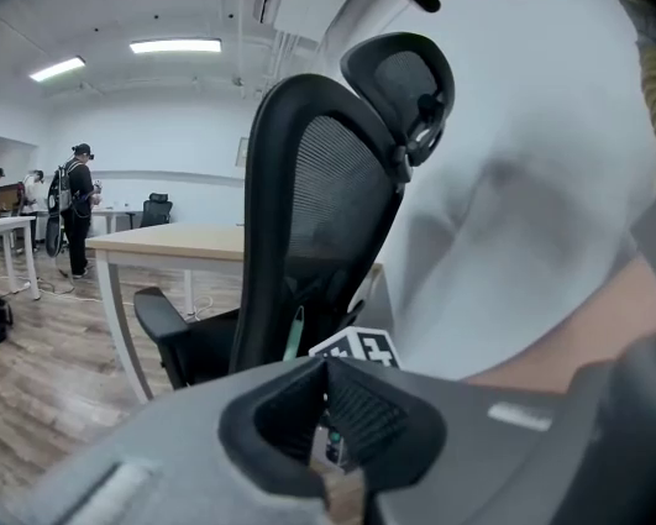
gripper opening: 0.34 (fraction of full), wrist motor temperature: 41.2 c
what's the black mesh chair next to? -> the black mesh chair is next to a table with a light wood top.
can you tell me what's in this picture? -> a wrist or gripper camera view of a black mesh office chair with a headrest in a white-walled room, with desks and people wearing dark caps in the background.
checking depth order, the wooden desk seen at (168,243) or the point at (184,150) nearer the camera? -> The wooden desk seen at (168,243)
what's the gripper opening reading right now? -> 0.34 of fully open
Could you estimate how far the point at (297,95) is from the camera? -> 14.9 centimeters
